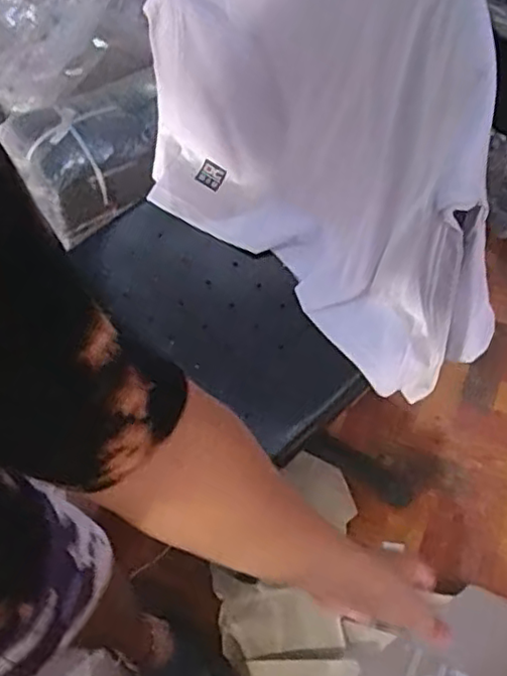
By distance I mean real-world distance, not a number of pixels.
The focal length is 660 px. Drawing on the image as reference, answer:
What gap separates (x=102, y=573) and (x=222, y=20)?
0.693m

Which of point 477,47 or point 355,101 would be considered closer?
point 477,47

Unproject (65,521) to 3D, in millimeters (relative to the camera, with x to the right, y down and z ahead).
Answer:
(-182, 178, 649)

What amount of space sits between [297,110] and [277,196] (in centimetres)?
12.4

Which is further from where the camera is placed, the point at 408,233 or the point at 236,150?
the point at 236,150

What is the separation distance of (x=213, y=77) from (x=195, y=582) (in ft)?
2.787

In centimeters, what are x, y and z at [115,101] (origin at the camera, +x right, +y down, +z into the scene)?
(-29.8, -51.4, 145.2)

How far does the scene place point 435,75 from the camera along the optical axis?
706mm

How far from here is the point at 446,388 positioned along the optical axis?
1.384 metres

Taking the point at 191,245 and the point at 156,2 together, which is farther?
the point at 191,245

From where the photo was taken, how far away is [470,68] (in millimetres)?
654

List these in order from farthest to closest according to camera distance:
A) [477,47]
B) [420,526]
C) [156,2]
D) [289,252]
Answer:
[420,526]
[289,252]
[156,2]
[477,47]

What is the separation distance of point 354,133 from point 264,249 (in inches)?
8.36

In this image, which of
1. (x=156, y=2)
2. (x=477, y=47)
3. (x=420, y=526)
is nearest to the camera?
(x=477, y=47)

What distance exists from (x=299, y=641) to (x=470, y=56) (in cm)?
94.7

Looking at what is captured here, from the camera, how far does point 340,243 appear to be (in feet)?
2.997

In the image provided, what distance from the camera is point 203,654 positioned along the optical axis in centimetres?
112.7

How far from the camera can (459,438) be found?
1344 mm

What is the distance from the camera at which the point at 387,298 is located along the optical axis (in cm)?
88.1

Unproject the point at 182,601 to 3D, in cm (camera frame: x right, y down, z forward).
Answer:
(-12.4, 47.0, 118.1)

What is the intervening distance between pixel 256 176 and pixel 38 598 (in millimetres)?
629

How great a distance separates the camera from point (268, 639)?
113.8 centimetres

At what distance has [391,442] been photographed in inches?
53.91
